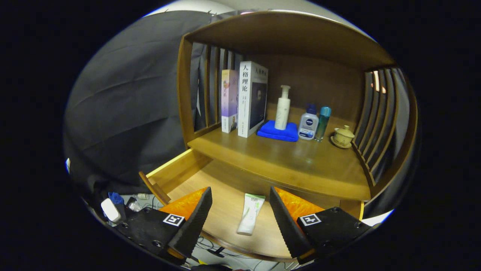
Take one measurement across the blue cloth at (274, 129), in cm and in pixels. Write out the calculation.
Physical size ≈ 12.7 cm
Opposite edges: (260, 128), (297, 132)
Apparent size = √((297 − 260)² + (132 − 128)²) = 37 px
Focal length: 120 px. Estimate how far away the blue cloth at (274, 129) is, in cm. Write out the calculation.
Depth = focal length × physical size / apparent size = 120 × 12.7 / 37 = 41.2 cm
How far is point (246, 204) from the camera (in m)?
0.269
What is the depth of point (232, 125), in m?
0.426
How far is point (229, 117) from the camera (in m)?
0.400
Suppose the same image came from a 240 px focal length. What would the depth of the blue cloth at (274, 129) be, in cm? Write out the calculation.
Depth = focal length × physical size / apparent size = 240 × 12.7 / 37 = 82.4 cm
